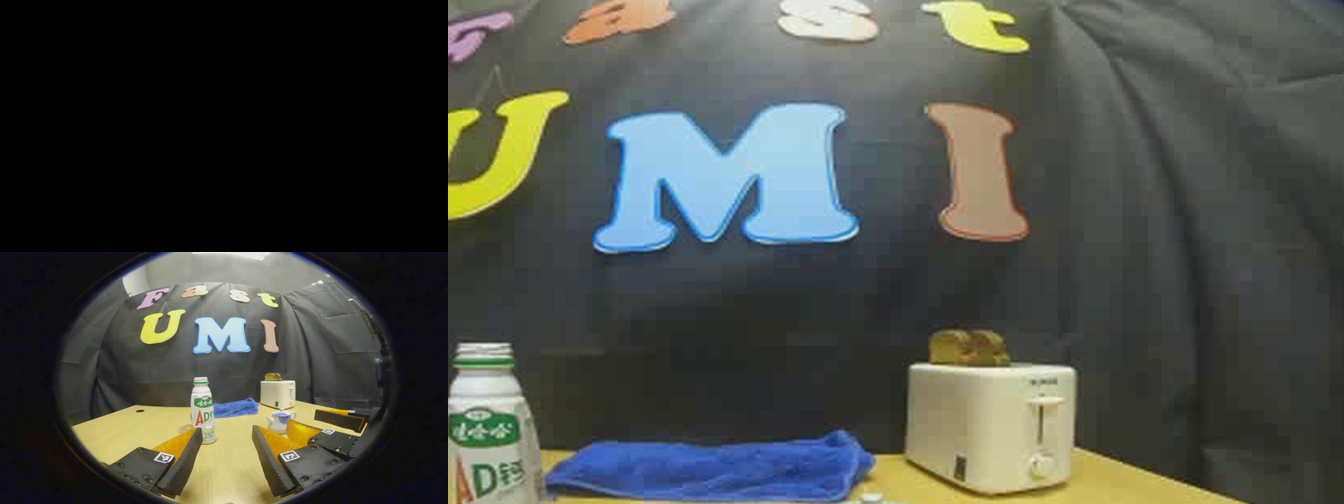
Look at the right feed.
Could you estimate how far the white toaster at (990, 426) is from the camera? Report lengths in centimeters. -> Around 49.2 cm.
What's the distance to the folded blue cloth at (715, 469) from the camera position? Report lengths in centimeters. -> About 46.8 cm.
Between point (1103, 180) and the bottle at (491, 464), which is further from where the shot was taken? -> I think point (1103, 180).
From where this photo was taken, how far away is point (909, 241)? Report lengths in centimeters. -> Close to 75.4 cm.
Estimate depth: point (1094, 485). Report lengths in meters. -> 0.517 m, roughly.
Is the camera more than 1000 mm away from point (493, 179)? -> No.
